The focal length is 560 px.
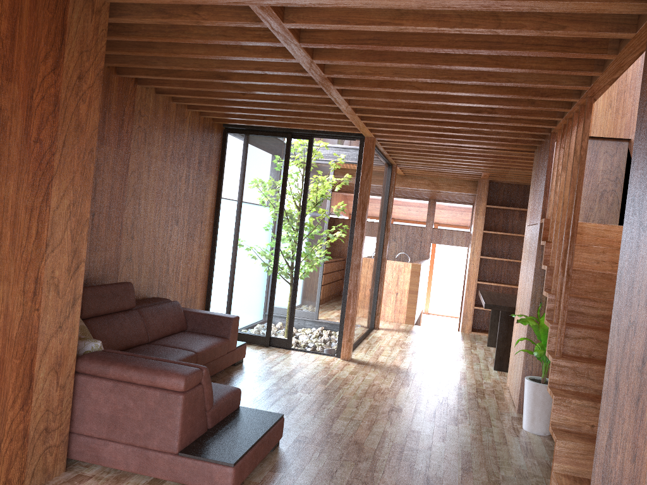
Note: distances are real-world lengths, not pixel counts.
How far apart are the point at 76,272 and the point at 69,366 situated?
46cm

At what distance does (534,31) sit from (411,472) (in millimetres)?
2396

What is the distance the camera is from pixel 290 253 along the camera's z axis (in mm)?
5960

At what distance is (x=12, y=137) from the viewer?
7.26 feet

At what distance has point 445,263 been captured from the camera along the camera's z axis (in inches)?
513

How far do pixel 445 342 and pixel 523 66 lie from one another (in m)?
4.93

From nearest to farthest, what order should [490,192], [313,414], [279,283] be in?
[313,414], [279,283], [490,192]

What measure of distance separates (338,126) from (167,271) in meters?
2.15

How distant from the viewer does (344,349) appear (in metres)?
5.76

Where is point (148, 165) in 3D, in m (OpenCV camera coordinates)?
(-1.55, -0.67, 4.71)

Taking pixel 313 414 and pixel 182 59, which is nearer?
pixel 182 59

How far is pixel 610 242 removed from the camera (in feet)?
13.9

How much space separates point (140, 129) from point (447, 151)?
3.20m

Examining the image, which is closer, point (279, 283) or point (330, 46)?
point (330, 46)

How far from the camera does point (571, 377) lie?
11.0ft

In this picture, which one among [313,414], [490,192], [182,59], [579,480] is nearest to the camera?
[579,480]

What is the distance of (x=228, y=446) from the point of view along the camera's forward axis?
283 cm

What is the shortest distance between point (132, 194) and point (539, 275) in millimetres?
3353

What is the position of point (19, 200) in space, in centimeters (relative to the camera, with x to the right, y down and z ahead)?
(-128, -18, 228)

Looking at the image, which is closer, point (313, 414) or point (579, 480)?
point (579, 480)

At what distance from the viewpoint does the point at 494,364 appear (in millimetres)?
6043

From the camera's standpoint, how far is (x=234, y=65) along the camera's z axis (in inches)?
144

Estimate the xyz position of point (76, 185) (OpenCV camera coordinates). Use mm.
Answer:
(-1193, -281, 2605)
